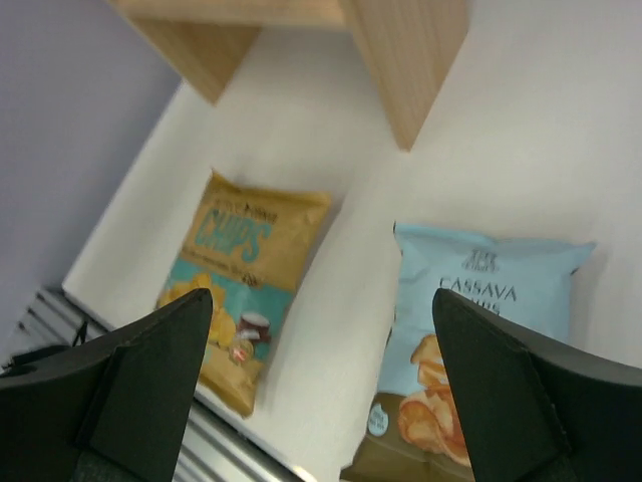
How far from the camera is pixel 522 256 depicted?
0.351 metres

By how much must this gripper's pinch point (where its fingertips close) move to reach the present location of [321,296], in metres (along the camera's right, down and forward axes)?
(-0.003, 0.045, 0.343)

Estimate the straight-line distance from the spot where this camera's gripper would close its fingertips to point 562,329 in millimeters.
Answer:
279

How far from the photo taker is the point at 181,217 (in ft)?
2.098

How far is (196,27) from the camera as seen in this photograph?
622 millimetres

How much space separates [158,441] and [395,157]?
0.471m

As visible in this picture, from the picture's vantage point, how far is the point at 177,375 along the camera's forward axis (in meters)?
0.115

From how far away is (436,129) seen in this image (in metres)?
0.511

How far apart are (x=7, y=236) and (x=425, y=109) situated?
0.696m

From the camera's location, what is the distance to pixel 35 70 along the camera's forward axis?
0.604 metres

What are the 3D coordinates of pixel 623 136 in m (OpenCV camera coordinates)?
(0.322, -0.118, 0.419)

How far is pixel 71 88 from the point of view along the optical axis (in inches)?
25.71

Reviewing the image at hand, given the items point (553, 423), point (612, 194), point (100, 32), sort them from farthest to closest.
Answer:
point (100, 32)
point (612, 194)
point (553, 423)

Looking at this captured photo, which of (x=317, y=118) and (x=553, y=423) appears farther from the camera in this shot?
(x=317, y=118)

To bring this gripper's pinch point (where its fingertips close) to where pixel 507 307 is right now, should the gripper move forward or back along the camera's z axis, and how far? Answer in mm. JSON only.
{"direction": "forward", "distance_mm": 184}

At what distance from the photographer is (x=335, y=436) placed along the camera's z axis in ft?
1.407

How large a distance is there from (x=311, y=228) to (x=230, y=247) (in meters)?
0.104

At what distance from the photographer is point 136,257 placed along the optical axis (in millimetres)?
650

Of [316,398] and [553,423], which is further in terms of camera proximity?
[316,398]

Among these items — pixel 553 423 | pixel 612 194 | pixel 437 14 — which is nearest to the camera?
pixel 553 423

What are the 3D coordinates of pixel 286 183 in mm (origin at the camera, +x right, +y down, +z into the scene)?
(-57, -91, 577)

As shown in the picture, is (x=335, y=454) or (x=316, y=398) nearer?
(x=335, y=454)

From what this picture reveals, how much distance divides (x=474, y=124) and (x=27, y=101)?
26.38 inches

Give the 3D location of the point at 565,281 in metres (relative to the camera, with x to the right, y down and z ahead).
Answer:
(0.208, 0.031, 0.337)

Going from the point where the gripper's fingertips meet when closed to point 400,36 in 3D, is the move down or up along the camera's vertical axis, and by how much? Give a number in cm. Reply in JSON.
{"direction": "up", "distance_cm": 23.2}

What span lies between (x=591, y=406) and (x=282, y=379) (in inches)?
17.57

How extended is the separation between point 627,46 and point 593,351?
1.162ft
